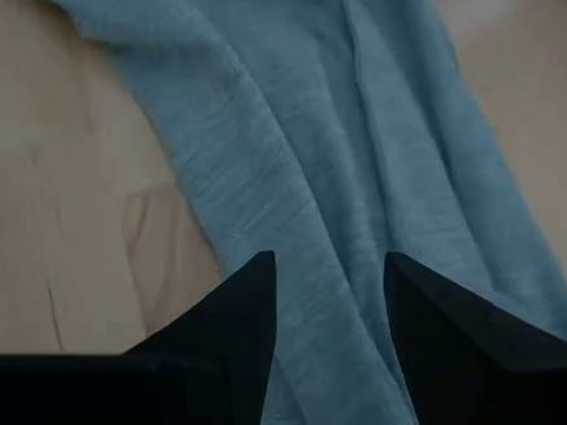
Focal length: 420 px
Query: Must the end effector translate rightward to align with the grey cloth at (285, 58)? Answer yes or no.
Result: no
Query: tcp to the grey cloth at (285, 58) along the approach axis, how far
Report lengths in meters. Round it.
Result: 0.12
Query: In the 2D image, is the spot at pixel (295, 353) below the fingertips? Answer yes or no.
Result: yes
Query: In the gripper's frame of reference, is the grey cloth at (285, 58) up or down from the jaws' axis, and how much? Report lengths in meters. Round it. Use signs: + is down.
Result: -0.05
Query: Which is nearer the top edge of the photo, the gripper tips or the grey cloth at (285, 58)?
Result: the grey cloth at (285, 58)
